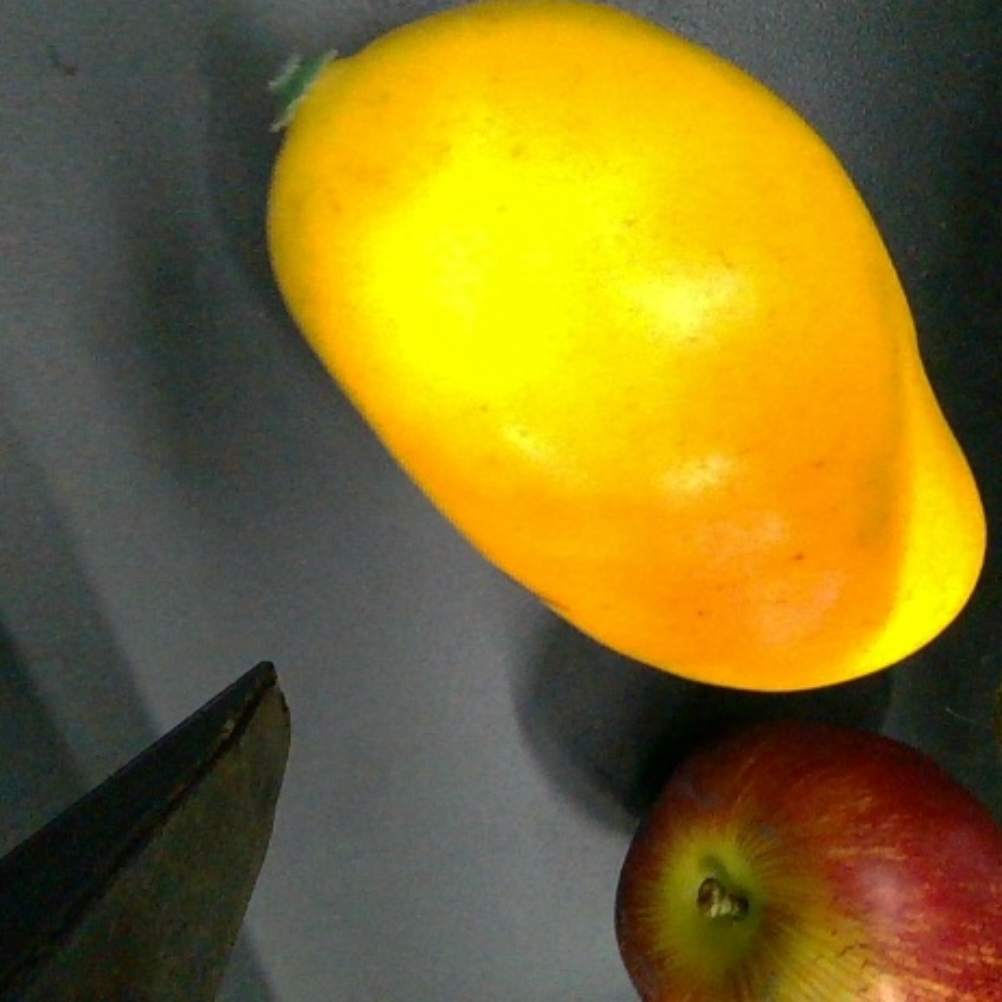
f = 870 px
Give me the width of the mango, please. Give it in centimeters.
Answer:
Around 5.7 cm
